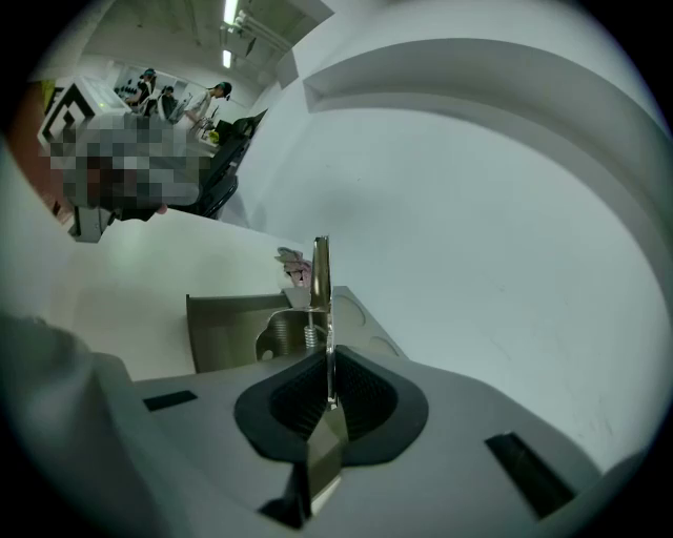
Tell me how far into the scene the surface at (471, 287) sits, measured from the camera.
=> ~23.7 cm
What distance separates the open container at pixel (223, 328) from the camera?
=> ~17.7 cm
i need the depth for the surface at (367, 144)
=> ~44.1 cm
Which of the surface at (463, 224) or the surface at (393, 318) is the shorter distance from the camera?
=> The surface at (463, 224)
